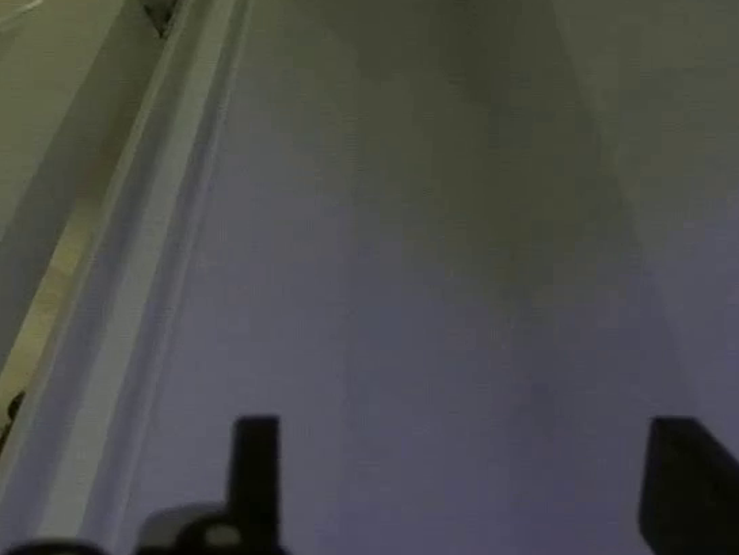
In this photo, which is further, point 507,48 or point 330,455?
point 507,48

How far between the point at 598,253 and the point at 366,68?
0.209 m

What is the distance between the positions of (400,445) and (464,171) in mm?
318

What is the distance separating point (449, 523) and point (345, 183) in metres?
0.207

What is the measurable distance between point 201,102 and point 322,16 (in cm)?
20.5

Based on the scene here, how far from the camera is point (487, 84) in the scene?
33.72 inches

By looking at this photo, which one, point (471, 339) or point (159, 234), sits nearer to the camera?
point (159, 234)

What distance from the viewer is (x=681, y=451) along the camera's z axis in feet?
0.505

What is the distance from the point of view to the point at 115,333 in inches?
14.47

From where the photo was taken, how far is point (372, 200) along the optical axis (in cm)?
54.6

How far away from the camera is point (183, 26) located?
0.716 m

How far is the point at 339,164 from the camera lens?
545mm

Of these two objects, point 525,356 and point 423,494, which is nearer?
point 423,494

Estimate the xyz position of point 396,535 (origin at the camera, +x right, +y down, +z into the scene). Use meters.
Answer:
(0.010, 0.096, 0.366)

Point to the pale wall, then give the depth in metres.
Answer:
[435,278], 0.542 metres

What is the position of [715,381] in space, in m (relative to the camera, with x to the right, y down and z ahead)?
(0.151, 0.047, 0.450)

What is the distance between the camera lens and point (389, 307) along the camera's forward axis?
0.481 meters

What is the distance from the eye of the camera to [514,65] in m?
0.834
